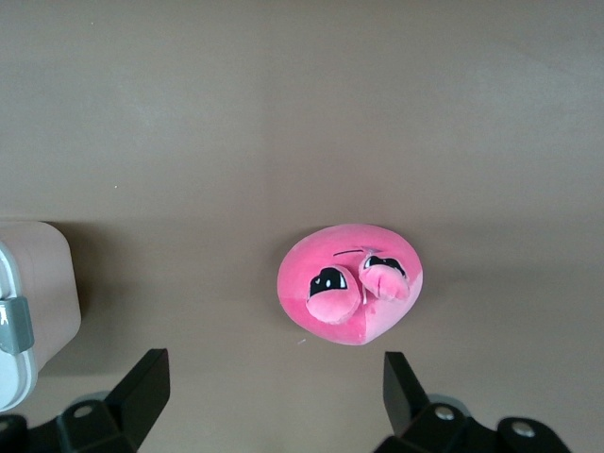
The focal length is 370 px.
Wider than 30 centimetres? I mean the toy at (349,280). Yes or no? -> No.
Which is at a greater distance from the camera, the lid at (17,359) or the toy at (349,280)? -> lid
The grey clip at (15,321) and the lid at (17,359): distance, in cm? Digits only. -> 5.1
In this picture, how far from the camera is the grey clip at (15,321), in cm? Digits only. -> 41.4
